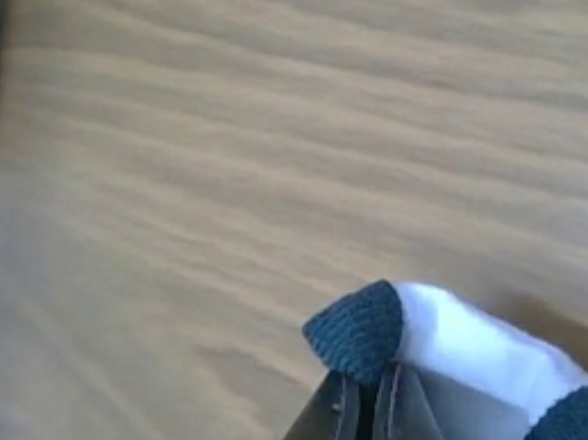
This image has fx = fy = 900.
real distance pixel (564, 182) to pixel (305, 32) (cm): 8.2
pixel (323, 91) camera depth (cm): 19.9
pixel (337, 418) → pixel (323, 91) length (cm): 10.0
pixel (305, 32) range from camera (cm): 20.6
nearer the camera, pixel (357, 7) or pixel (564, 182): pixel (564, 182)
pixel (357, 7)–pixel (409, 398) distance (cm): 9.8
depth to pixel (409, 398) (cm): 12.2
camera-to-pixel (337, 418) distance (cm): 11.4
